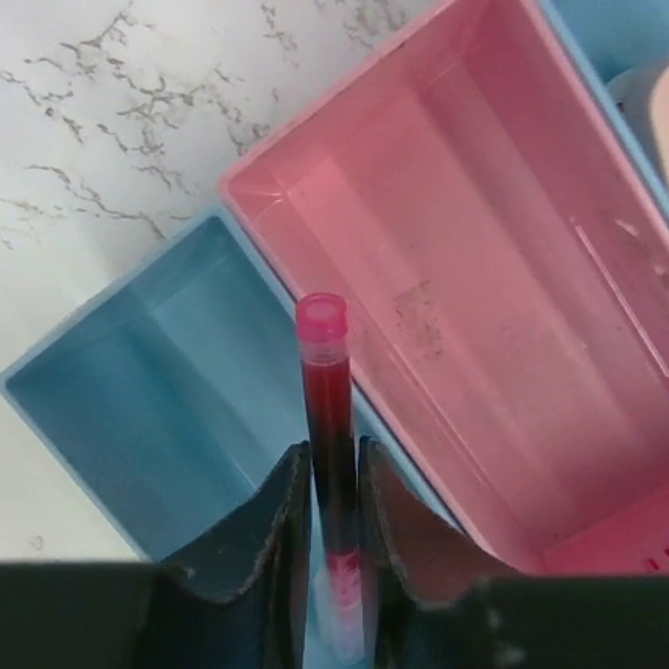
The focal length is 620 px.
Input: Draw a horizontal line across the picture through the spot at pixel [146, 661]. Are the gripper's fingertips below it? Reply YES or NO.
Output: NO.
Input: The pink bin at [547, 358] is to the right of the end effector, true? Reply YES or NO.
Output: YES.
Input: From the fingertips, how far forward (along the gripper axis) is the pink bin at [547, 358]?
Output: Close to 2.2 inches.
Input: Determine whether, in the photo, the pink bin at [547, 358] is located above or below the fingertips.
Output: The pink bin at [547, 358] appears above the fingertips in the photo.
